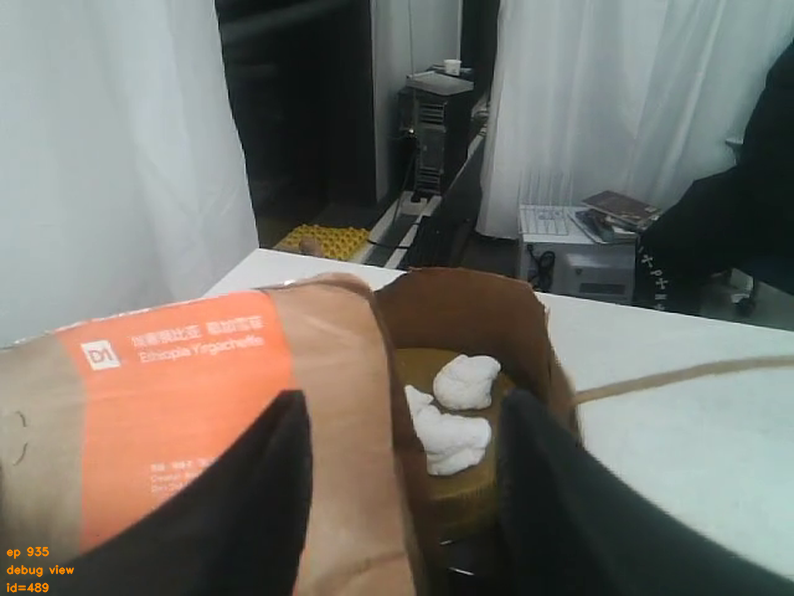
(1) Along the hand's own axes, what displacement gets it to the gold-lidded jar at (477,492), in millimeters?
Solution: 26 millimeters right, 73 millimeters down, 70 millimeters forward
